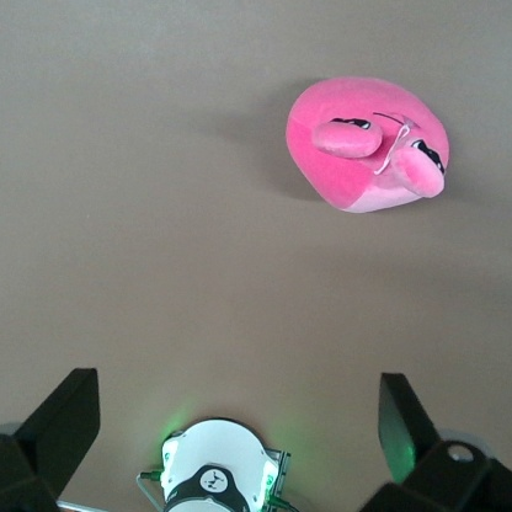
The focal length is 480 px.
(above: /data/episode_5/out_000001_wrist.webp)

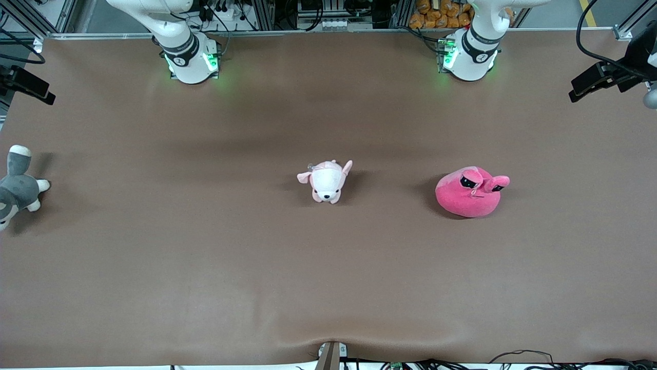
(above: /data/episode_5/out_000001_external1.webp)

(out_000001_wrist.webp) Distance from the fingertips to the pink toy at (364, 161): 33.9 centimeters.
